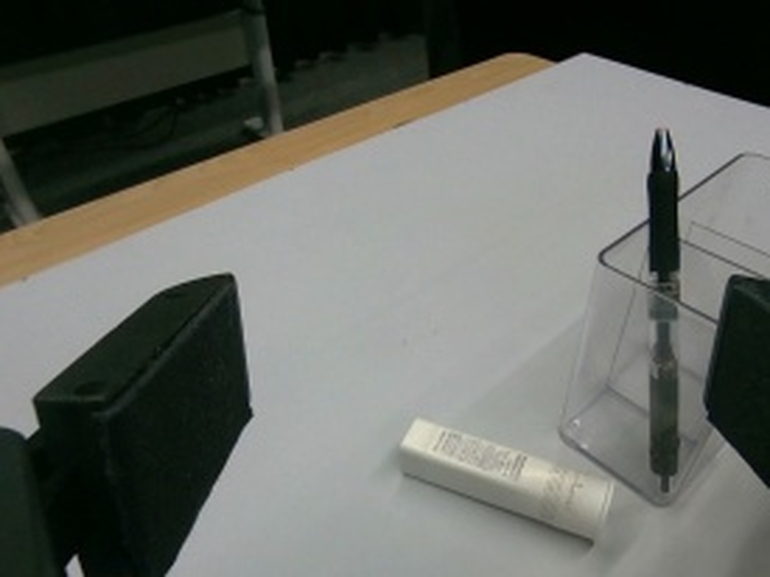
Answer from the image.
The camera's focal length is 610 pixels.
would the small white tube at (477,469) be more than 0.05 metres across
Answer yes or no. no
The pen at (662,163) is how far from the camera? Roughly is fine. About 0.23 metres.
Tell me the actual length of the small white tube at (477,469). Roughly is fine. I'd guess 0.09 metres.
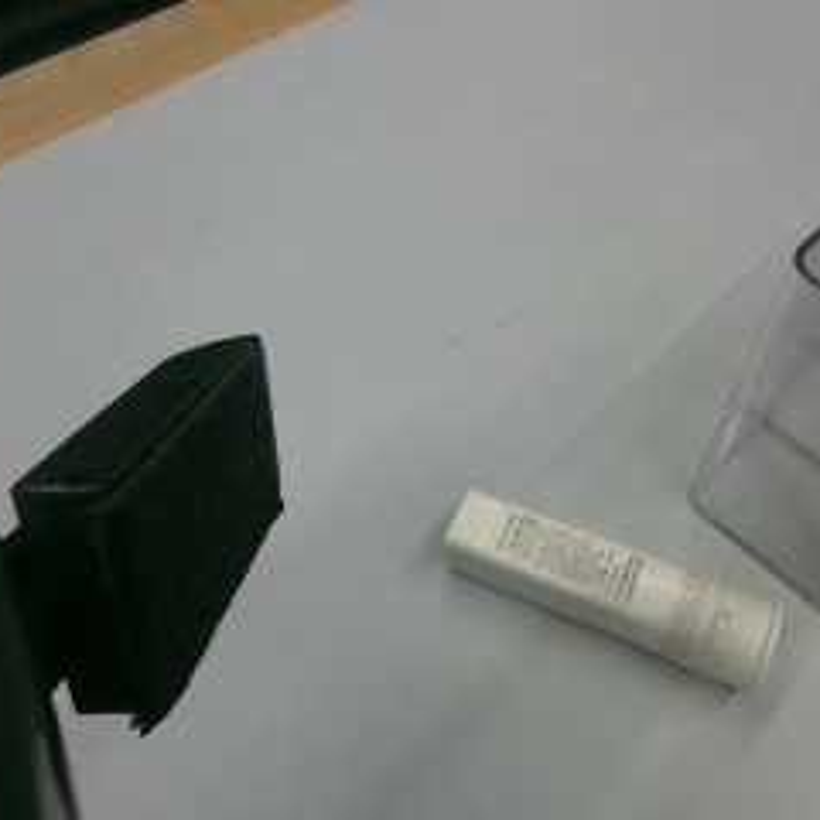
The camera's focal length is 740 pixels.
The small white tube at (596,582) is how far from the camera? Roughly is fine. About 0.19 metres.
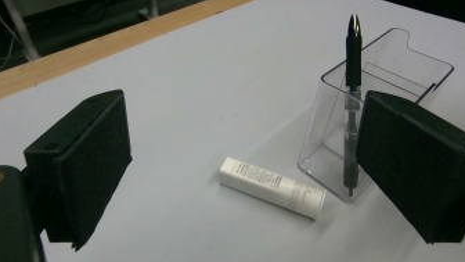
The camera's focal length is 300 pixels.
The small white tube at (273,187) is how far from the camera? Roughly is fine. About 0.24 metres.
